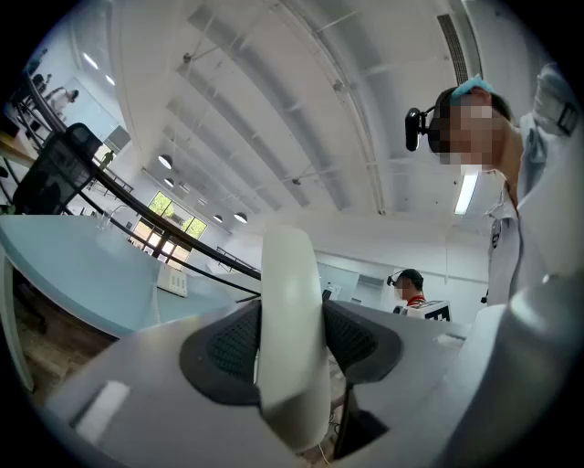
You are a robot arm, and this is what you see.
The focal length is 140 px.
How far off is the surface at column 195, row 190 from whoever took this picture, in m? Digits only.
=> 6.073
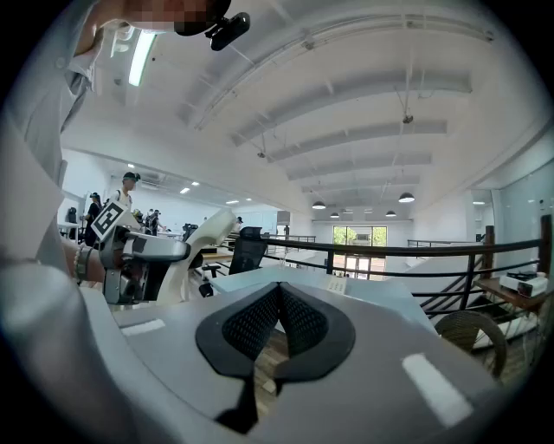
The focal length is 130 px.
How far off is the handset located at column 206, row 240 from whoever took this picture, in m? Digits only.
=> 0.188
